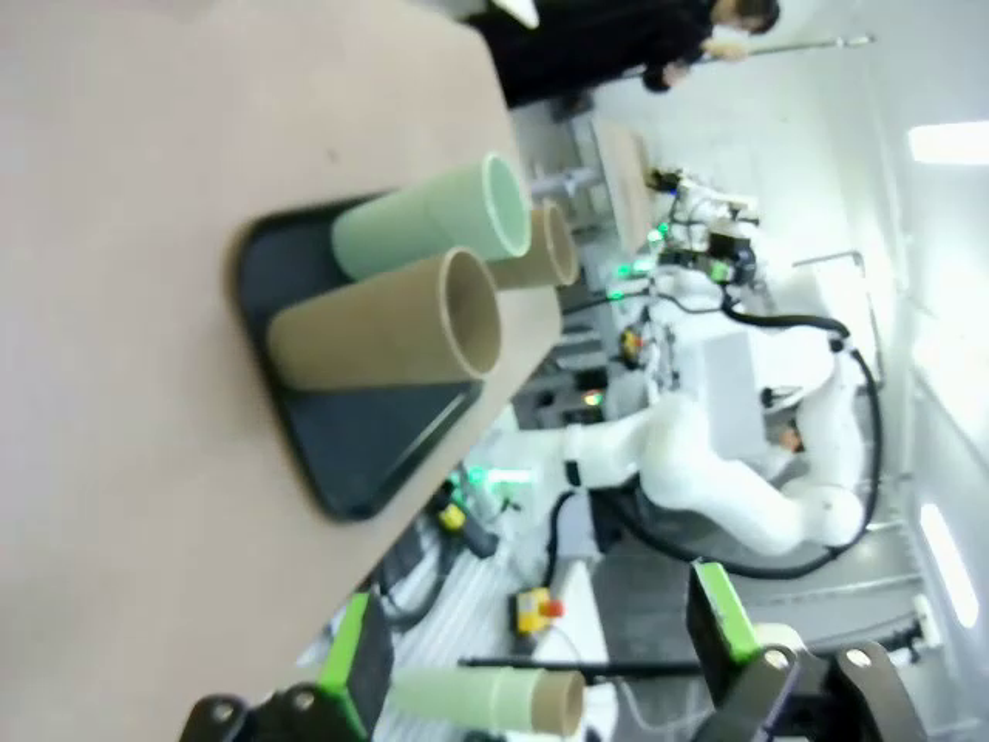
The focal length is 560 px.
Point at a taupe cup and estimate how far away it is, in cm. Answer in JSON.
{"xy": [421, 323], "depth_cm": 33.1}
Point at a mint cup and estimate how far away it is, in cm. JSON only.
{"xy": [472, 207], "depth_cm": 41.2}
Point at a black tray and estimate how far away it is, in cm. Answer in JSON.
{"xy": [359, 441], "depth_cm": 48.4}
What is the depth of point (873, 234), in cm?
367.7
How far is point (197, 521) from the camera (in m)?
0.32
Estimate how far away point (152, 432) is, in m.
0.30
